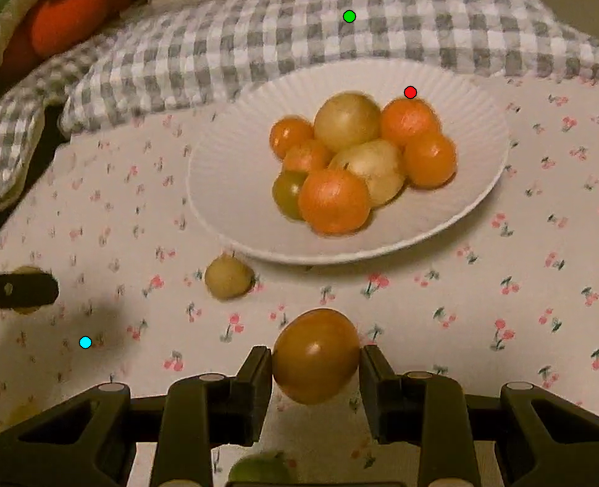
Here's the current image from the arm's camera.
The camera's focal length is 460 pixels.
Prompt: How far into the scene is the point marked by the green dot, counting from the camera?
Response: 40.3 cm

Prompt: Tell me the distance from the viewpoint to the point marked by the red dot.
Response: 33.6 cm

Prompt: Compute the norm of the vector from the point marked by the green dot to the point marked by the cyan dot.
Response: 36.5 cm

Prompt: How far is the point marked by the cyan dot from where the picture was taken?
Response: 29.2 cm

